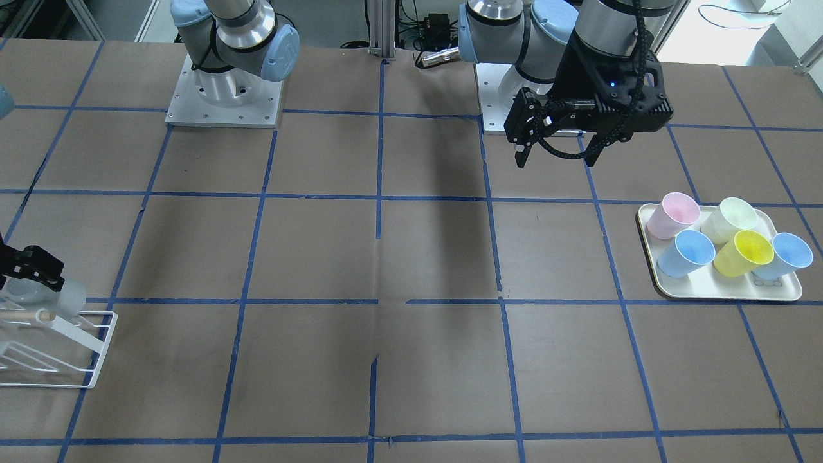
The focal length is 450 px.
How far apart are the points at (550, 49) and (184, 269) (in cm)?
87.0
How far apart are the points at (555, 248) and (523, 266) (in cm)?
8.6
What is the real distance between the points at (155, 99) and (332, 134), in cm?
44.7
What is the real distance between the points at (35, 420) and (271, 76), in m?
0.72
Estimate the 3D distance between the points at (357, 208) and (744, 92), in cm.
108.9
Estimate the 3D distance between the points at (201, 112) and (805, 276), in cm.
135.6
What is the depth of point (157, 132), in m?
1.03
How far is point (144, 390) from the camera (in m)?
0.75
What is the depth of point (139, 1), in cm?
254.3
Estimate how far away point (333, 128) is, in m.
1.06
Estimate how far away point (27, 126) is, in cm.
102.9
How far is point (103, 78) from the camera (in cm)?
110.0
